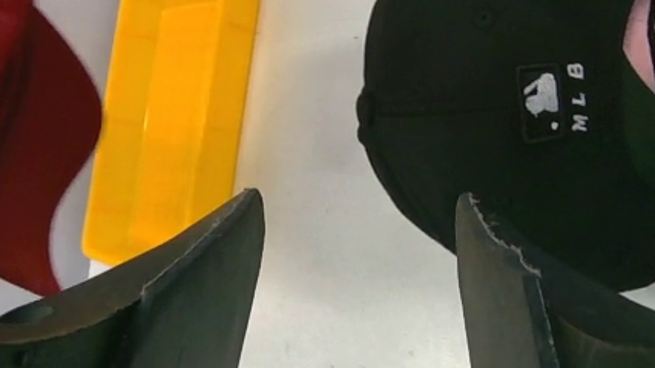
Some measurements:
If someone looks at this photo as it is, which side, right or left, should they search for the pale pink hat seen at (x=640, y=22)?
right
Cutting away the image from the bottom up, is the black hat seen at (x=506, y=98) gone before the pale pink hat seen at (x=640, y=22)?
yes
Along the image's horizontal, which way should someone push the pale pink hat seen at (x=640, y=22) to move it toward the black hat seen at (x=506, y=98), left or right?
left
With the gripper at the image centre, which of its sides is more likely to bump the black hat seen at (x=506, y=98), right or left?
right
